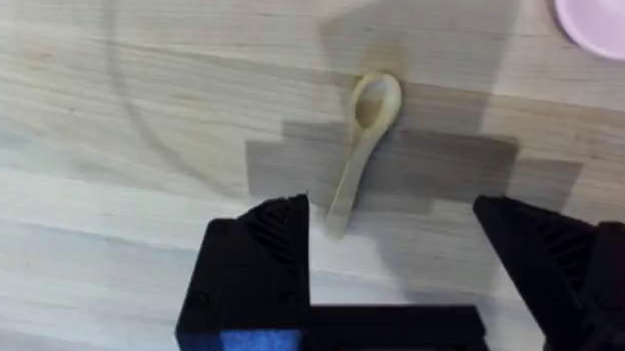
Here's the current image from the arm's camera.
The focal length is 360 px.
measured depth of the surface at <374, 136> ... 19.5 cm
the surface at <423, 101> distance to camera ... 18.5 cm
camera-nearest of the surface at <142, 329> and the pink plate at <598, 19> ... the pink plate at <598, 19>
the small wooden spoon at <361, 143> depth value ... 19.8 cm
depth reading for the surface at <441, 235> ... 22.4 cm
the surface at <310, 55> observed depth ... 17.9 cm
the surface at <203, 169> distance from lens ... 21.9 cm
